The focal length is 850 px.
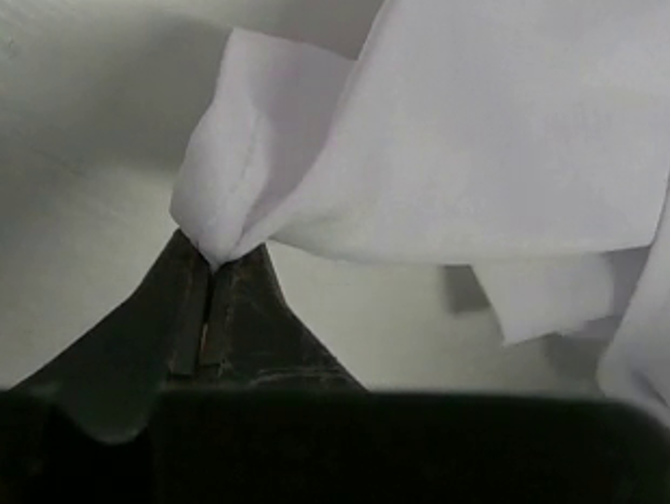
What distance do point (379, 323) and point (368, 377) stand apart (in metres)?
0.018

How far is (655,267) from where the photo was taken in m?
0.237

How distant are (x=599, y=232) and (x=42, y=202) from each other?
139 mm

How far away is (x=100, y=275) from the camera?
198 millimetres

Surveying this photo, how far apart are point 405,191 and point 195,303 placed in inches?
3.86

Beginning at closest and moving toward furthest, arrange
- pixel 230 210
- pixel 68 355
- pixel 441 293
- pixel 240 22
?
pixel 68 355
pixel 230 210
pixel 240 22
pixel 441 293

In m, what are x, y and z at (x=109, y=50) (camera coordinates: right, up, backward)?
(-0.048, 0.042, -0.172)

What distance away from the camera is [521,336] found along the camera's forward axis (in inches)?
9.39

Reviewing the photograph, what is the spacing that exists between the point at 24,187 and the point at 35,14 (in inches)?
1.51

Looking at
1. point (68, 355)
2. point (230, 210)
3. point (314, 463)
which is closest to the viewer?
point (314, 463)

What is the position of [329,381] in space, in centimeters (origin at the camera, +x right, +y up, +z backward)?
(-0.1, -1.2, -8.4)

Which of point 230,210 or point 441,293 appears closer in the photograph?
point 230,210

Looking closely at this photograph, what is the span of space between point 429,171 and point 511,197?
25 mm

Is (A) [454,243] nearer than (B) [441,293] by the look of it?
Yes

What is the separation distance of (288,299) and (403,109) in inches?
2.45

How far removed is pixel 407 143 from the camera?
19.4 centimetres

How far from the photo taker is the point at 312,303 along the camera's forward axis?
0.229 metres

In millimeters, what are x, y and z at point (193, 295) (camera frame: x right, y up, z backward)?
(-18, -5, -110)

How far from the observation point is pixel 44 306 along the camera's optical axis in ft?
0.640

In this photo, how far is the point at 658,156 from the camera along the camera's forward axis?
22.7 centimetres

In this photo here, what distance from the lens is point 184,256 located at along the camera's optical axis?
0.412 feet

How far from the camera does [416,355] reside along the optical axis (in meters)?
0.255

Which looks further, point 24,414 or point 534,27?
point 534,27
